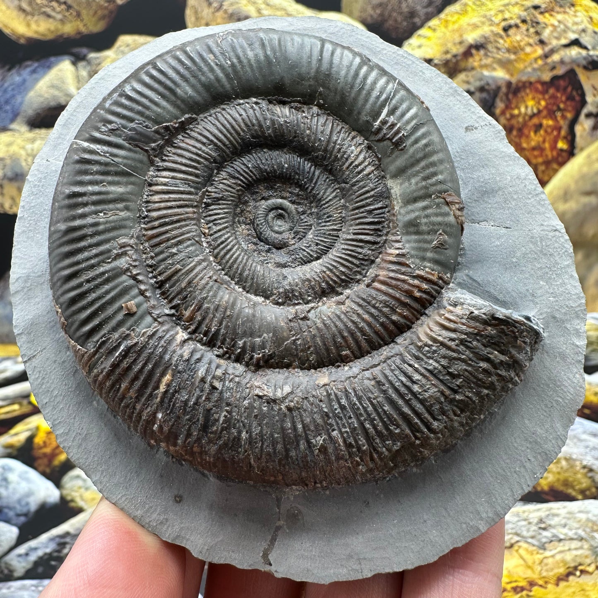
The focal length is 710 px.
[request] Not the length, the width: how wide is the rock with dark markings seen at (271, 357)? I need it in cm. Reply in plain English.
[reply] That'd be about 9.8 cm.
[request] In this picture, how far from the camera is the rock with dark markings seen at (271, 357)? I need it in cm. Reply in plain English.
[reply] I'd say 11.2 cm.
